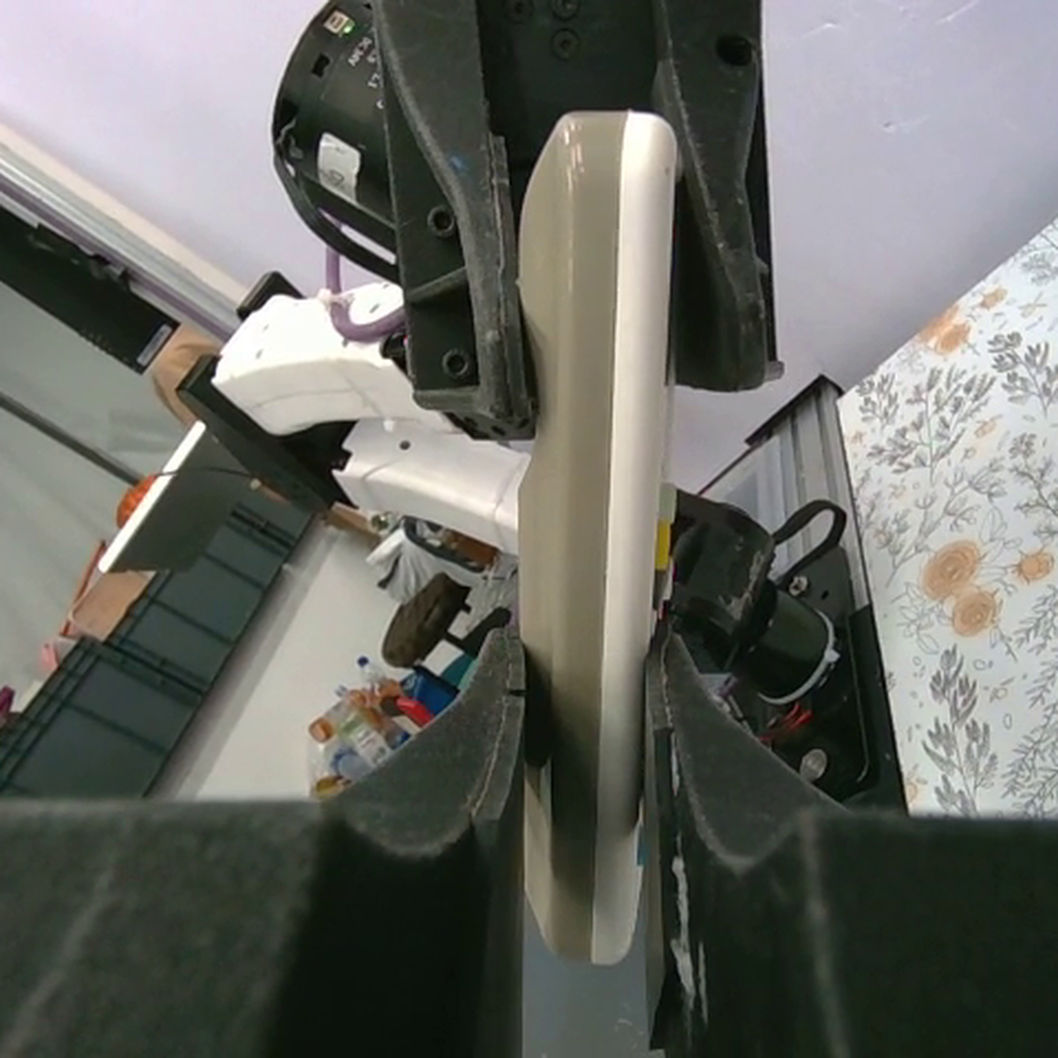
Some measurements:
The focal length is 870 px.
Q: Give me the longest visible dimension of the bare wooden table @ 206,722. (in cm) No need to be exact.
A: No bare wooden table in view, so I can't say.
